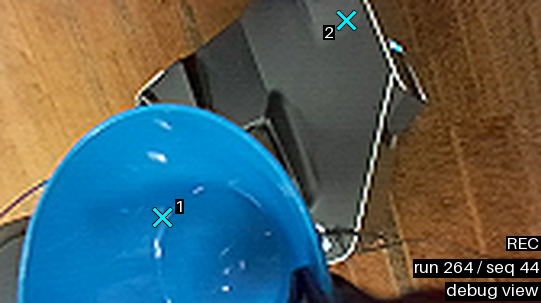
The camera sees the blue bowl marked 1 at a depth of 19.0 centimeters.
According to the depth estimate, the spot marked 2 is 47.6 centimeters from the camera.
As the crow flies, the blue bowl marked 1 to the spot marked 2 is 43.2 centimeters.
